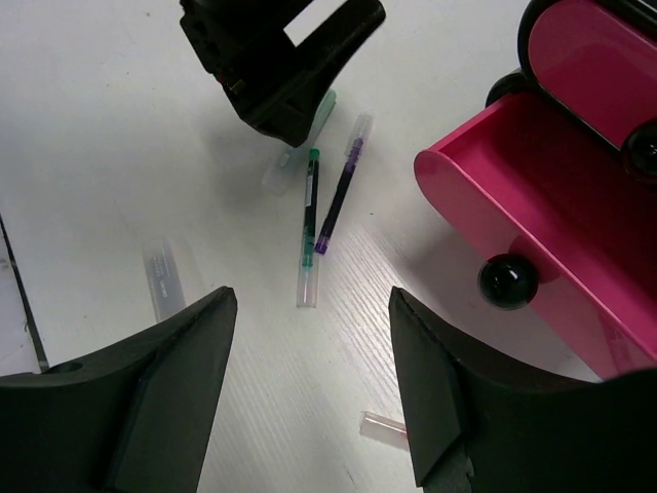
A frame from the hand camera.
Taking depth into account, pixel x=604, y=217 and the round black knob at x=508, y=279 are 9.4 cm apart.
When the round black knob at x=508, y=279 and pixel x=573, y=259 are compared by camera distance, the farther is pixel x=573, y=259.
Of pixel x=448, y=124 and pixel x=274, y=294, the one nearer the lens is pixel x=274, y=294.
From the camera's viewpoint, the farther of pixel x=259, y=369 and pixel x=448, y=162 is pixel x=259, y=369.
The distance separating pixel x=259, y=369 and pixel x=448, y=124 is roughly 27.1 cm.
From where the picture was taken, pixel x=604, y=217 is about 24.8 cm away.
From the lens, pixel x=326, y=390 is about 28.8 cm away.
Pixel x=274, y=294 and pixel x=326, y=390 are 8.3 cm apart.
